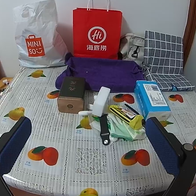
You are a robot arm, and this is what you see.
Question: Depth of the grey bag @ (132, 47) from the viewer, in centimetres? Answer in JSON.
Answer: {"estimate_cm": 66.3}

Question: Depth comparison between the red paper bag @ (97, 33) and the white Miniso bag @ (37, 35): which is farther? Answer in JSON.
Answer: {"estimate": "red paper bag"}

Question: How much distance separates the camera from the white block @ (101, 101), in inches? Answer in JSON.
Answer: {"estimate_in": 14.6}

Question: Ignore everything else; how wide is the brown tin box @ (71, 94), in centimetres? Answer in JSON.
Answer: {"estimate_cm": 7.7}

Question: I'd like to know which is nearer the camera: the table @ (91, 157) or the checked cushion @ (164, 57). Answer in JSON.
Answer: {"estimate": "table"}

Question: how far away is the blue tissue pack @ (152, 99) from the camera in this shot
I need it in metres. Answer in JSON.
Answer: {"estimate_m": 0.412}

